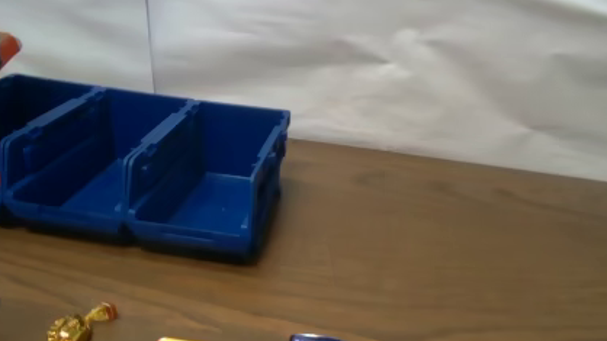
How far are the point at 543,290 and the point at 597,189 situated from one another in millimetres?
259

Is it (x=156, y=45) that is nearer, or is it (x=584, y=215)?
(x=584, y=215)

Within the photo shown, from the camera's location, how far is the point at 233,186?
498mm

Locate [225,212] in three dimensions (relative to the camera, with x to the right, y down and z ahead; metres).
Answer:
(-0.073, 0.041, 0.454)

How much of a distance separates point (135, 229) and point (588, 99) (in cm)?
51.5

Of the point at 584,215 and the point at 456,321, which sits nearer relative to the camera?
the point at 456,321

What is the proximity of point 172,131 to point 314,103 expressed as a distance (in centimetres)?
23.0

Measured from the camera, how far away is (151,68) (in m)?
0.617

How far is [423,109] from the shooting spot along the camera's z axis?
1.927 feet

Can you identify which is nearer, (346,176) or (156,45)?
(346,176)

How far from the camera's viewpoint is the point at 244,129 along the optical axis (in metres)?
0.497

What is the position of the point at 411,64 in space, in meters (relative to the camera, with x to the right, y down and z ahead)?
(0.128, -0.124, 0.565)

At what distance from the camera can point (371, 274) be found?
391 millimetres

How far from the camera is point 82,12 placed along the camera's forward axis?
60.2 cm

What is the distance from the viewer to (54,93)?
0.515m

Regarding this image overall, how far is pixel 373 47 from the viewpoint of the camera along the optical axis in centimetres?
56.2

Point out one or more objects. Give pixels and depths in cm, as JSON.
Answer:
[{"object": "white wall", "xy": [445, 39], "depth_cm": 54.7}]

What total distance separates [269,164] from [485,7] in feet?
1.023
